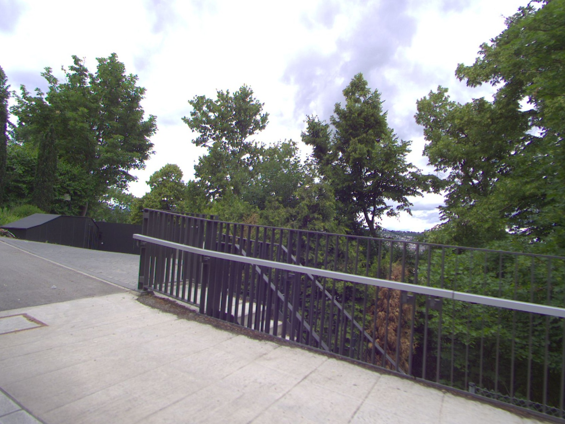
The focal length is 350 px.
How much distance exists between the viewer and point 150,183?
3984cm

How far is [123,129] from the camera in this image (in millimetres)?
18247

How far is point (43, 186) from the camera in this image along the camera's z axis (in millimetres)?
14282

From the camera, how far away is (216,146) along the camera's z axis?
24585 millimetres

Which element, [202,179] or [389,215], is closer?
[389,215]

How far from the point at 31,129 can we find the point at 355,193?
60.7ft

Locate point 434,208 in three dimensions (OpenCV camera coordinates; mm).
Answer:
(9384, -190, 21588)

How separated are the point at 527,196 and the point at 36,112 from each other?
22.2 m

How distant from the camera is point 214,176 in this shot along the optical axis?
84.1ft

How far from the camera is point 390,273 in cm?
854

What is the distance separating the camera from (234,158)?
27.7m

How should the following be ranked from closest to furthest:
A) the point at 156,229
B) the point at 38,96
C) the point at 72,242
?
the point at 156,229, the point at 72,242, the point at 38,96

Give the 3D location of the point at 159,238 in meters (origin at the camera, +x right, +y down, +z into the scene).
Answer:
(-1.91, 0.40, 5.41)

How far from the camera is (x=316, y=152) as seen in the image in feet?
76.3

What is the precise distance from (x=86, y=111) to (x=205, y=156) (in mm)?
9330

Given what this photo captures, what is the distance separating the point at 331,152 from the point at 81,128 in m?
14.2

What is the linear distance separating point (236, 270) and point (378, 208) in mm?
17111

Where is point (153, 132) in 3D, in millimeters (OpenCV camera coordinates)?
(-7281, -4334, 19797)

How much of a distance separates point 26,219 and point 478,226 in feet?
57.8

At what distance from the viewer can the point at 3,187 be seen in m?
13.4

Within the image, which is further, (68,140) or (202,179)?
(202,179)

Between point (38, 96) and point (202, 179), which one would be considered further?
point (202, 179)

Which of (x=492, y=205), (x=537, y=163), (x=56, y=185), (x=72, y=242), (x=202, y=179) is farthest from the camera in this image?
(x=202, y=179)
